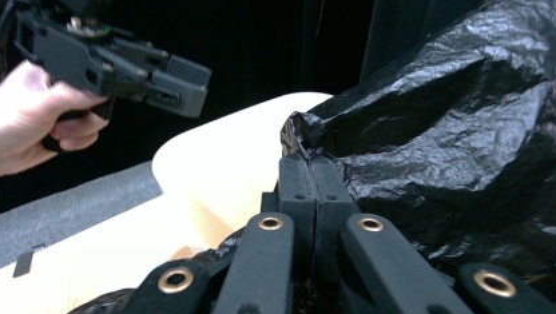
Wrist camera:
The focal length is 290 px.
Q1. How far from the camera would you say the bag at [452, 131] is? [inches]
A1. 4.4 inches

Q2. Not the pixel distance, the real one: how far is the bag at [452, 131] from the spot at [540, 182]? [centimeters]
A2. 3.1 centimeters

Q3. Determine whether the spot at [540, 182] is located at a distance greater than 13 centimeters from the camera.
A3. No

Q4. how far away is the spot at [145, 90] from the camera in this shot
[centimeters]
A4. 20.6 centimeters

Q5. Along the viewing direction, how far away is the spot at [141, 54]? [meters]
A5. 0.255 meters

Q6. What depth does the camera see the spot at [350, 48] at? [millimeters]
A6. 1336 millimeters

